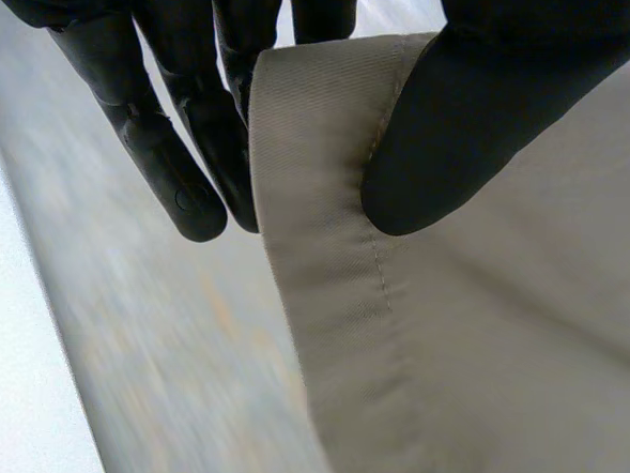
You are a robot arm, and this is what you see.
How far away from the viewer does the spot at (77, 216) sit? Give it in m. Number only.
0.65

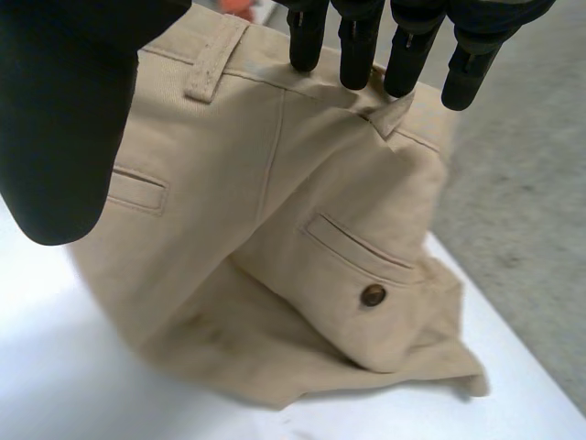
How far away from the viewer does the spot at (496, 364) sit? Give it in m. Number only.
0.47

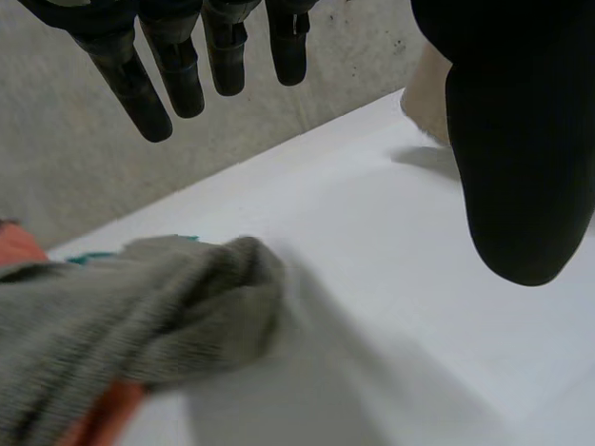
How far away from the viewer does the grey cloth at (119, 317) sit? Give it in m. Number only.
0.19

